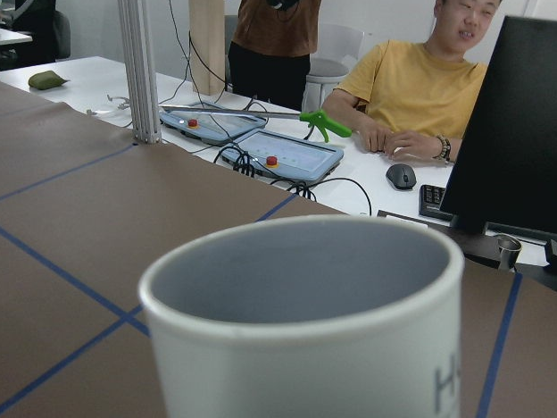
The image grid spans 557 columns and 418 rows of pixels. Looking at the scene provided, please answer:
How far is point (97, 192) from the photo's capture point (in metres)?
0.768

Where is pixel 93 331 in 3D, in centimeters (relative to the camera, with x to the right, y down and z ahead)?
(-22.2, 14.7, 49.6)

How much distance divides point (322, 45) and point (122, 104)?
55.30 inches

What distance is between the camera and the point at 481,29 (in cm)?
126.0

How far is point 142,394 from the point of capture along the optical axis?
1.414ft

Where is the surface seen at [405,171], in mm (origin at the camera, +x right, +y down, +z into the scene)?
(334, -100, 1082)

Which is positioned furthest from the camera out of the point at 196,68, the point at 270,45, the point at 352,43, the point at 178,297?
the point at 352,43

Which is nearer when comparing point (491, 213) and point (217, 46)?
point (491, 213)

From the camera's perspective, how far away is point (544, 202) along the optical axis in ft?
2.188

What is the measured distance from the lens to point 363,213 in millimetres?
959

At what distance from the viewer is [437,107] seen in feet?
4.439

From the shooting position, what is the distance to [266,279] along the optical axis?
153 mm

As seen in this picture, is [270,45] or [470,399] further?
[270,45]

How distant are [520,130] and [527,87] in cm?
6.6

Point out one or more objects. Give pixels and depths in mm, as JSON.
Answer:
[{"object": "yellow shirt", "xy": [414, 87], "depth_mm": 1381}, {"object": "green grabber", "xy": [321, 122], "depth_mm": 1235}, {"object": "dark monitor", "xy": [521, 129], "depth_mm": 612}]

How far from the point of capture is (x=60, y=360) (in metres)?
0.460

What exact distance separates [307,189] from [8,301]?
580 millimetres

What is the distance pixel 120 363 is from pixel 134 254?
195 mm
